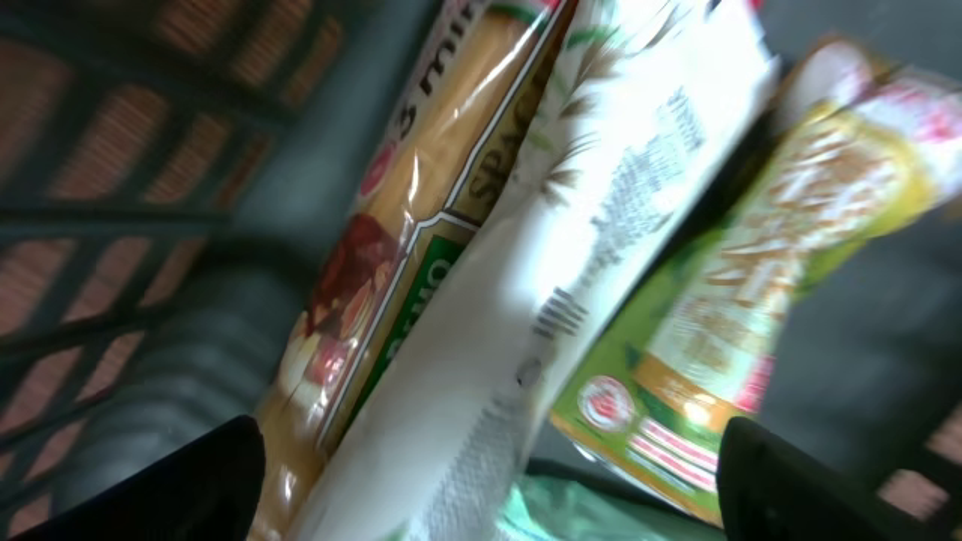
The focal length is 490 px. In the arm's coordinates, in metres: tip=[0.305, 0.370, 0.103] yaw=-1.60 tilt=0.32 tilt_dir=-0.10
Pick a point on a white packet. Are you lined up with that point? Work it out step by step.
White packet: at (499, 377)
Where the gripper would land: (478, 431)
Offset right in the picture ≈ 0.004 m
Offset up in the picture ≈ 0.011 m
Picture right, in the arm's axes = (cos(yaw), sin(yaw)) = (cos(-1.60), sin(-1.60)) = (-0.029, -1.000)
Picture up, in the arm's axes = (-sin(yaw), cos(yaw)) = (1.000, -0.029)
Move = offset right · picture right + offset up · picture up = 0.004 · (-0.029, -1.000) + 0.011 · (1.000, -0.029) = (0.011, -0.004) m
Target = tip + move = (0.305, 0.370) + (0.011, -0.004) = (0.316, 0.366) m
Distance to move = √(0.011² + (-0.004)²) = 0.012 m
Lined up (within 0.02 m)? 0.012 < 0.02, so yes
